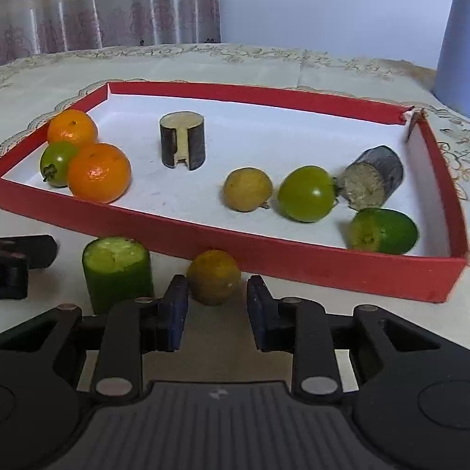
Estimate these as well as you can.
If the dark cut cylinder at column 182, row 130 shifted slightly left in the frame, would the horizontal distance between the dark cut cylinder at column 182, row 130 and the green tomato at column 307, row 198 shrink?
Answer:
no
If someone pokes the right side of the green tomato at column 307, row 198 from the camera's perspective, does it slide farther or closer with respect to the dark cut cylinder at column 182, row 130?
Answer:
closer
